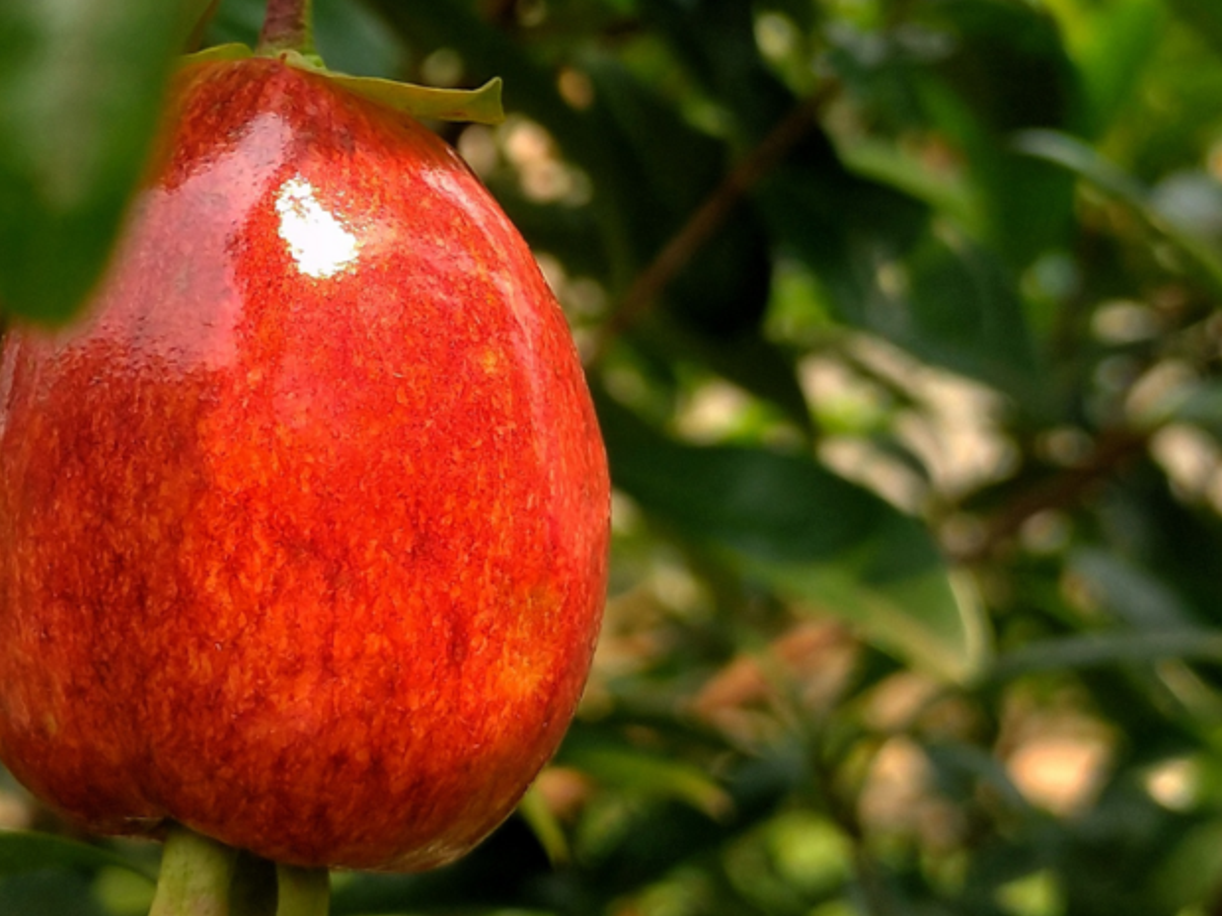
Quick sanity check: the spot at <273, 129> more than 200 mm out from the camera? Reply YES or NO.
NO
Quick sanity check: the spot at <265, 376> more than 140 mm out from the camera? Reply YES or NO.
NO
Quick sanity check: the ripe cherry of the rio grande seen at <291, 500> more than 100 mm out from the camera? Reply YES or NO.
NO
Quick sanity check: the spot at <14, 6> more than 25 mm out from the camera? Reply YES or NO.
YES
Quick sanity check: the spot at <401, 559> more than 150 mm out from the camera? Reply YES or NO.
NO
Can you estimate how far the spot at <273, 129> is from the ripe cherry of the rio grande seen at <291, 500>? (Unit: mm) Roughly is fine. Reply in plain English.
The ripe cherry of the rio grande seen at <291, 500> and the spot at <273, 129> are 13 mm apart.
